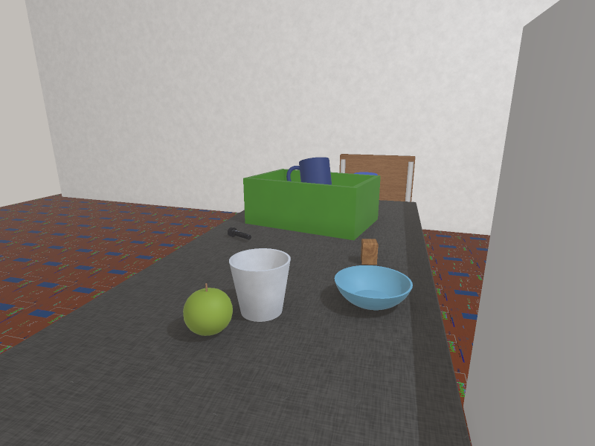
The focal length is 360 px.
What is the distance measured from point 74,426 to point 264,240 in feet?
1.719

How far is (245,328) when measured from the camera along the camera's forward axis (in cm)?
46.9

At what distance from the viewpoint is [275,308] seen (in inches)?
19.06

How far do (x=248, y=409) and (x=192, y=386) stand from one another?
0.069 meters

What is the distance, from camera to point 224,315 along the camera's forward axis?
0.437 m

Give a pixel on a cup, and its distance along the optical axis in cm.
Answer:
(260, 285), 45.8 cm

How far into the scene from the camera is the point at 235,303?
0.531m

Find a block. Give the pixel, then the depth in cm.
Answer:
[369,251], 66.2 cm

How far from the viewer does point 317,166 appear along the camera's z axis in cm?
87.8

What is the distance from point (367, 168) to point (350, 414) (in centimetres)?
182.6

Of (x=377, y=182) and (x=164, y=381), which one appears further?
(x=377, y=182)

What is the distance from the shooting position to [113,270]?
2.574 m

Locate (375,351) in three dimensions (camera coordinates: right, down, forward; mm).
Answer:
(93, 152, 422)

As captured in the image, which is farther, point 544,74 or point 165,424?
point 544,74

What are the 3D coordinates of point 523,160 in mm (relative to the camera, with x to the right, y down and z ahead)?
(578, -159, 912)

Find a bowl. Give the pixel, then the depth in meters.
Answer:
[372, 286], 0.568 meters

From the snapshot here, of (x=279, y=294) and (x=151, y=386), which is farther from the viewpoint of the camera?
(x=279, y=294)

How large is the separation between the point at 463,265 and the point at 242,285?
2.553 m

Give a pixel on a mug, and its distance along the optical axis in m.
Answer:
(313, 170), 0.878 m

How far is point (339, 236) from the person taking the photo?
32.36 inches

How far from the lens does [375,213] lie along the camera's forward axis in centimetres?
94.5
